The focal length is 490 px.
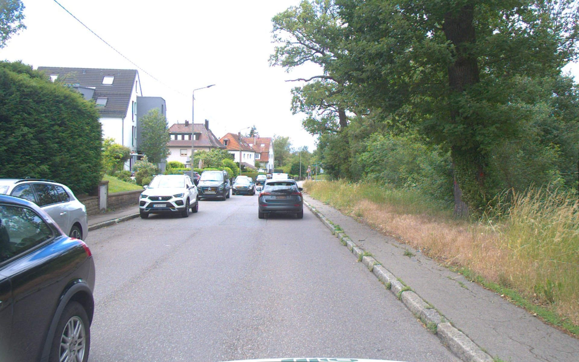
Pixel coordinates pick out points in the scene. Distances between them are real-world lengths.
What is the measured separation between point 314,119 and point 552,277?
144 feet

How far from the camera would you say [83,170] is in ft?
55.0

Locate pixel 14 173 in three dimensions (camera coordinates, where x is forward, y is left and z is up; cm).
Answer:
(1259, 723, 12)

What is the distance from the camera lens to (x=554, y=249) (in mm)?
7342

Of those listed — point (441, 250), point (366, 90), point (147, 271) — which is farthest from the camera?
point (366, 90)

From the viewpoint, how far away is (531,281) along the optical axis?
6.32 meters

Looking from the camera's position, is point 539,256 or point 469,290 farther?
point 539,256

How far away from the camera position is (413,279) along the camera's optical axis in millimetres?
7368

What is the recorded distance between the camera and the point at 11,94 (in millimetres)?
12620

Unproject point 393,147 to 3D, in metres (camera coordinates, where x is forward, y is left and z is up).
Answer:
(34.05, -6.95, 2.05)

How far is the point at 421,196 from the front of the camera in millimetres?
21311

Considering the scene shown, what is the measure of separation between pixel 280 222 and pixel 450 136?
7.16 m

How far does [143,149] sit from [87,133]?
42153mm

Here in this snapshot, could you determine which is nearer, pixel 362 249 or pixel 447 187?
pixel 362 249

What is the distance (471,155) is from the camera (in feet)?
47.2

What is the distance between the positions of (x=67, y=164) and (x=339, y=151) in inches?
1433

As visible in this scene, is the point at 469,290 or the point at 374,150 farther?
the point at 374,150

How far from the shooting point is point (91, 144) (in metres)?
17.9

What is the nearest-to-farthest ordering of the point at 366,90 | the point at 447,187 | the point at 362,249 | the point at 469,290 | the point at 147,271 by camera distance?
1. the point at 469,290
2. the point at 147,271
3. the point at 362,249
4. the point at 366,90
5. the point at 447,187

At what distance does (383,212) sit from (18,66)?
45.1ft

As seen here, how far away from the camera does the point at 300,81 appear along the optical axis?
47.1 meters

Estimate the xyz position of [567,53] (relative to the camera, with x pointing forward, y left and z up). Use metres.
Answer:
(13.90, -7.80, 3.39)

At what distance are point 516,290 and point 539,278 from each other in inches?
22.8
